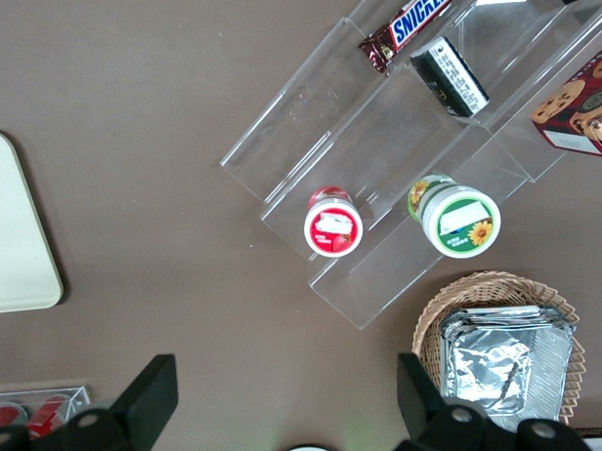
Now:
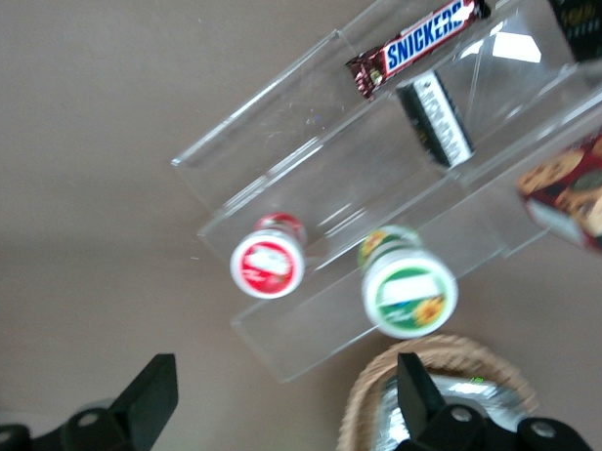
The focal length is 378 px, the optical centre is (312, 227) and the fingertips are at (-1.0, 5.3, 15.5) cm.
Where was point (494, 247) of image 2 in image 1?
[521, 177]
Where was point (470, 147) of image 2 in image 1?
[485, 96]
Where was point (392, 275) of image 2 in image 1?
[447, 208]
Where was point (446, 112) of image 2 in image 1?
[460, 70]
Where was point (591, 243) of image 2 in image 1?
out of view
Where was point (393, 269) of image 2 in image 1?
[446, 204]
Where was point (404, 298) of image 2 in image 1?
[460, 225]
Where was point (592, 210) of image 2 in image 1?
out of view
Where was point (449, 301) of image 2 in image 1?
[495, 222]
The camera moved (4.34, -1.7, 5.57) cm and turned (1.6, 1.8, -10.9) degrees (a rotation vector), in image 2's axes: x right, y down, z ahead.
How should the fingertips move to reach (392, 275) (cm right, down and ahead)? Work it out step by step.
Same point in image 1: (447, 208)
Lens distortion: small
Corrected for the turn = (447, 208) rotated by (-1.6, -1.8, 10.9) degrees = (434, 243)
Disparity in x = 434 - 392 = 42 px
Pixels from centre = 434 - 312 = 122 px
Depth = (focal length * move right - pixels from centre * move ahead) / disparity = (378 * 4.34 - 122 * 5.57) / 42 = (1640.52 - 679.54) / 42 = 960.98 / 42 = 22.9 cm
Right of the camera = (x - centre x) * depth / focal length = (392 - 312) * 22.9 / 378 = 4.8 cm
Down from the camera = (y - centre y) * depth / focal length = (275 - 227) * 22.9 / 378 = 2.9 cm
From the fingertips = (right, down, depth) - fingertips = (4.8, 2.9, 22.9) - (-1.0, 5.3, 15.5) = (5.8, -2.4, 7.4) cm
Between the fingers? no
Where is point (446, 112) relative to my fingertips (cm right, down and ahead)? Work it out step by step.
Same point in image 1: (460, 70)
Lens distortion: small, but the point shifts too little to triangulate reliably
Depth ~ 28.7 cm
Right of the camera = (x - centre x) * depth / focal length = (446 - 312) * 28.7 / 378 = 10.2 cm
Down from the camera = (y - centre y) * depth / focal length = (112 - 227) * 28.7 / 378 = -8.7 cm
From the fingertips = (right, down, depth) - fingertips = (10.2, -8.7, 28.7) - (-1.0, 5.3, 15.5) = (11.2, -14.0, 13.2) cm
Between the fingers? no
